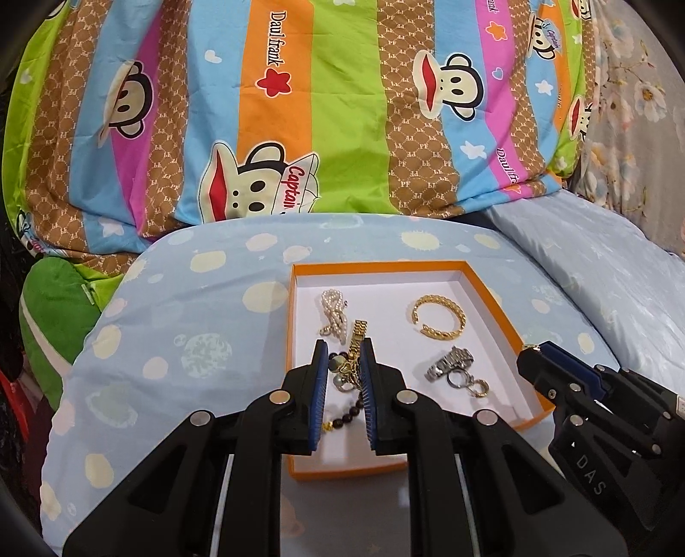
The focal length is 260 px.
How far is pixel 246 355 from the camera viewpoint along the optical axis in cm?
21.4

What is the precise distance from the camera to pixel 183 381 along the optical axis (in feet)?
0.61

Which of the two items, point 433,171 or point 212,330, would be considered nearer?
point 212,330

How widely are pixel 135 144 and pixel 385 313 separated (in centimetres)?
59.0

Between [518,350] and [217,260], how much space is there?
0.36 metres

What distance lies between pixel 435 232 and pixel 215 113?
1.404 feet

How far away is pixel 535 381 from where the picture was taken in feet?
0.37

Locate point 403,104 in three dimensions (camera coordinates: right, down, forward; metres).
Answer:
(0.124, -0.350, 0.436)

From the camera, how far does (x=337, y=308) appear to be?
0.841ft

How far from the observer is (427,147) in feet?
1.52

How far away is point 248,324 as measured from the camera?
0.24m

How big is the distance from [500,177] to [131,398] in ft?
2.39

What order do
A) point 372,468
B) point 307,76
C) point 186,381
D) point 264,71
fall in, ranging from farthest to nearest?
point 307,76 → point 264,71 → point 186,381 → point 372,468

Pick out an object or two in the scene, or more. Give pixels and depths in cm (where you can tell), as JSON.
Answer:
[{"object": "orange tray", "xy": [457, 280], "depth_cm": 30.7}, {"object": "striped monkey-print quilt", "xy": [342, 107], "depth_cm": 41.8}, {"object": "gold bangle", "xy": [438, 317]}, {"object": "silver watch", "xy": [450, 364], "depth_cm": 19.5}, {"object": "green cushion", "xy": [51, 309]}, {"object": "small gold earring", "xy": [340, 368], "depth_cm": 20.6}]

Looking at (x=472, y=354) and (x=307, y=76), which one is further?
(x=307, y=76)

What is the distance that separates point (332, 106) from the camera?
41.5cm

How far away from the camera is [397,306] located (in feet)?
0.89

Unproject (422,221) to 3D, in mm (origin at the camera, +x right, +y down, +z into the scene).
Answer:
(139, -99, 436)
